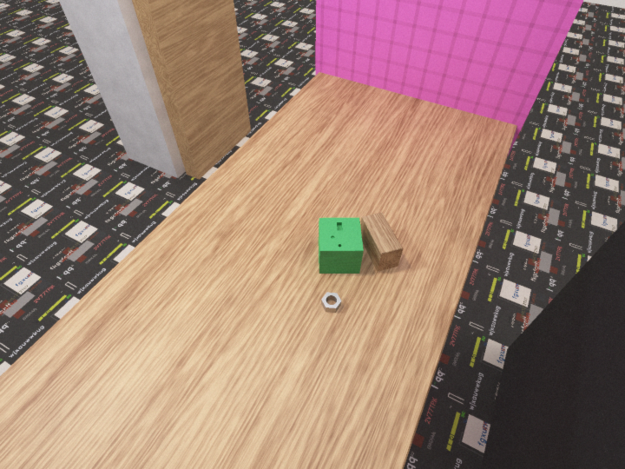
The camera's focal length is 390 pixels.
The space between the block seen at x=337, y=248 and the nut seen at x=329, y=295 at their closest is 4.3 cm.
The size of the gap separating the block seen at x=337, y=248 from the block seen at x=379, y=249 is 0.9 cm.
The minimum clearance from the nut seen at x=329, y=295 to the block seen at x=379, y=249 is 8.2 cm.
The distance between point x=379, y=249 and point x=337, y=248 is 6.7 cm.
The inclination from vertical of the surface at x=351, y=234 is 90°.
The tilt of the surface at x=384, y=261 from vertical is 0°.
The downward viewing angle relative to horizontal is 50°.
